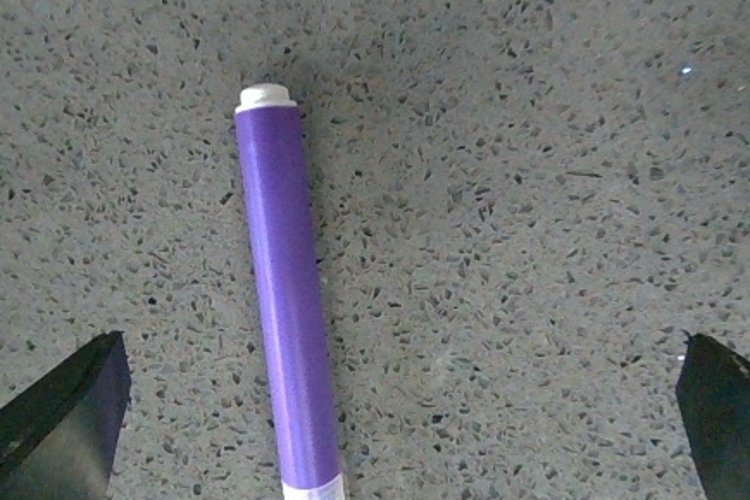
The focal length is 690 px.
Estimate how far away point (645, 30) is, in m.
0.164
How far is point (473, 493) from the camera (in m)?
0.172
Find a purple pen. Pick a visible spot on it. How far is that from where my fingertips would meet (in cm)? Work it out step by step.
Where the fingertips would meet: at (393, 362), depth ≈ 10.2 cm
Purple pen: at (288, 337), depth ≈ 16.4 cm
Forward = object depth - fingertip depth = 16.4 - 10.2 = 6.2 cm
Right of the fingertips ≈ -1.9 cm
Down from the fingertips ≈ 0.7 cm
Total distance = √(forward² + right² + down²) = √(6.2² + (-1.9)² + 0.7²) = 6.5 cm
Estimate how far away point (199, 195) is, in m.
0.174
